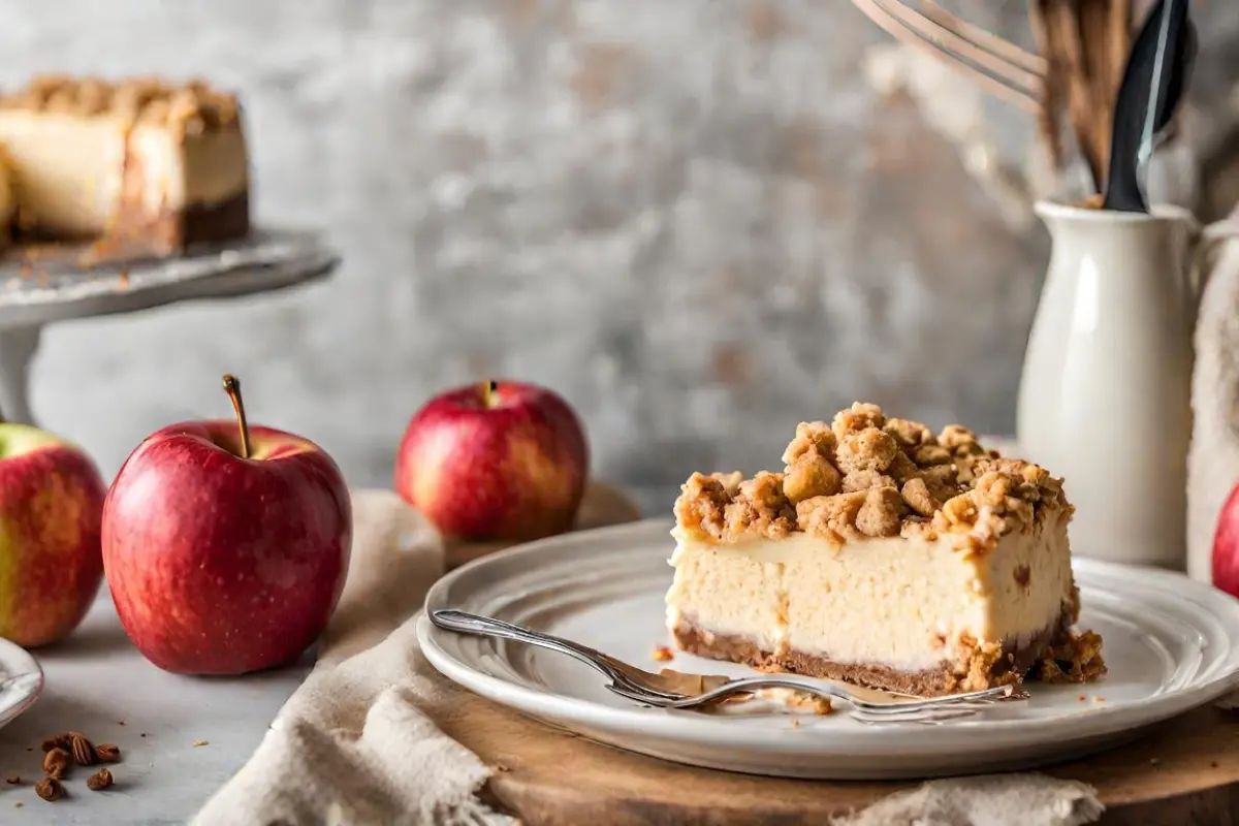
Q1. What's the distance to the crumble topping at <872, 488> from the camera position? Tell me briefly.
A1. I'd say 28.1 inches.

Q2. is the red apple at <224, 544> further away than 60 inches from cam
A2. no

Q3. The graham cracker crust at <880, 676>: less than 20 inches from camera?
A3. no

Q4. So how far away from us is the silver fork at <731, 688> in this picture? Tell me briefly.
A4. 26.8 inches.

